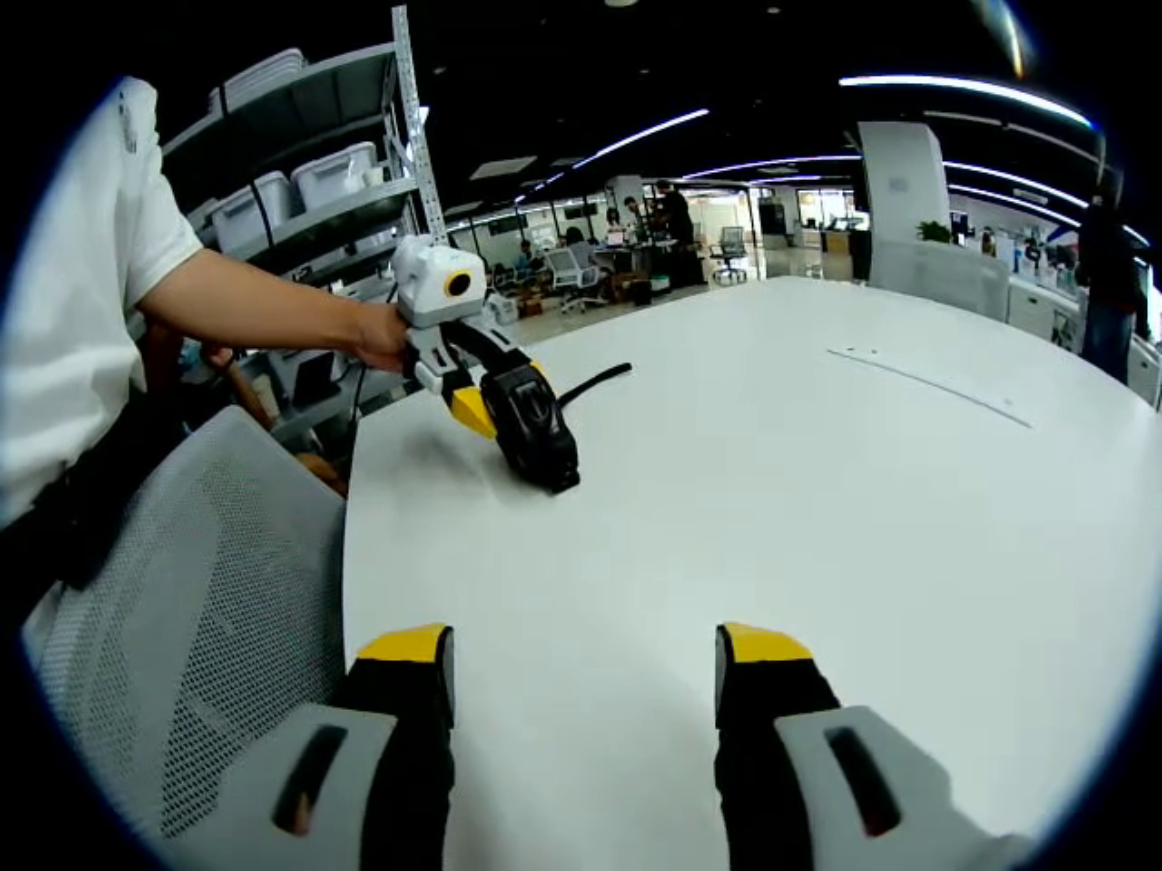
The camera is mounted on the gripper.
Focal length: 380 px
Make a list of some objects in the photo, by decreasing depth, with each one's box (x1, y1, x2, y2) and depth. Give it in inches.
1. gray mesh chair: [710, 227, 748, 285]; 196.7 in
2. white office chair: [547, 249, 606, 314]; 187.6 in

